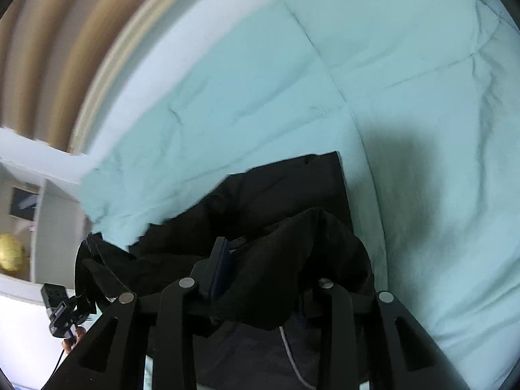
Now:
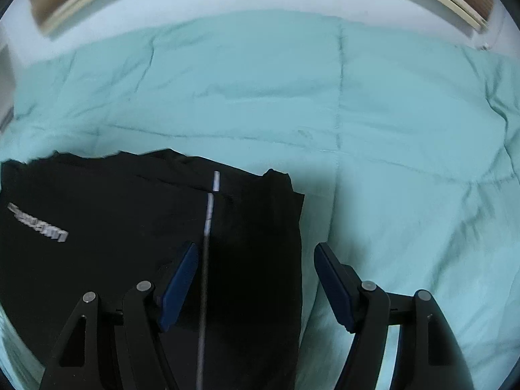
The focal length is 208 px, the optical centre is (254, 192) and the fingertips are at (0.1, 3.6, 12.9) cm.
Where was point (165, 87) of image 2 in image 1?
[203, 133]
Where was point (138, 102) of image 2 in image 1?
[192, 155]
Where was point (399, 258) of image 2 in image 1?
[437, 160]
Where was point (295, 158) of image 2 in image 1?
[320, 128]
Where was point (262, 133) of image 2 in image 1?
[288, 125]
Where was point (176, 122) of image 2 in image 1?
[228, 152]
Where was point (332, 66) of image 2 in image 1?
[303, 40]
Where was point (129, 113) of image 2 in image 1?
[190, 166]
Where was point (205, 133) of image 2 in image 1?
[251, 148]
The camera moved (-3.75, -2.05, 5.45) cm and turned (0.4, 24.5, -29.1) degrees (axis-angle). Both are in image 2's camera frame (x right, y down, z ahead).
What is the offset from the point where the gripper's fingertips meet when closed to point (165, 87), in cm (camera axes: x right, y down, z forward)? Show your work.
In image 1: (203, 133)
Lens distortion: too large to triangulate
Depth ≈ 25.4 cm
Right of the camera ≈ -13.0 cm
Down from the camera ≈ -15.4 cm
Offset = (right, down, depth) - fingertips = (-13.0, -15.4, 25.4) - (0.1, 3.6, 12.9) = (-13.1, -19.0, 12.5) cm
Would closing now pinch that exact spot? no
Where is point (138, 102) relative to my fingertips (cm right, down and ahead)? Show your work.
In image 1: (192, 155)
Lens distortion: too large to triangulate
Depth ≈ 24.7 cm
Right of the camera ≈ -16.9 cm
Down from the camera ≈ -13.0 cm
Offset = (right, down, depth) - fingertips = (-16.9, -13.0, 24.7) - (0.1, 3.6, 12.9) = (-17.0, -16.6, 11.8) cm
Would closing now pinch that exact spot? no
